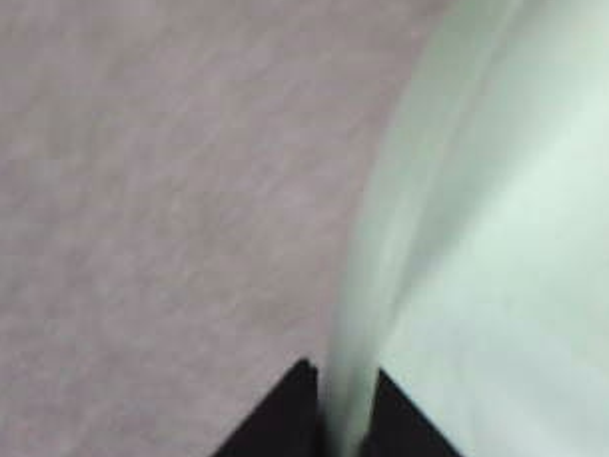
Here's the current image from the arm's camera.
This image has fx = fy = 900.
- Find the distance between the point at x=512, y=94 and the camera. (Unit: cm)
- 13.0 cm or so.
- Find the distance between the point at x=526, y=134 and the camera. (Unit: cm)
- 13.4 cm or so.
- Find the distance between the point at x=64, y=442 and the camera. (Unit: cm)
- 30.0 cm or so.
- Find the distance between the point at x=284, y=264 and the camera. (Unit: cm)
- 30.4 cm or so.
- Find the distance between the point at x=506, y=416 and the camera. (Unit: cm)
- 15.1 cm or so.
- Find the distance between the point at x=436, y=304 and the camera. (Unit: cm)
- 13.8 cm or so.
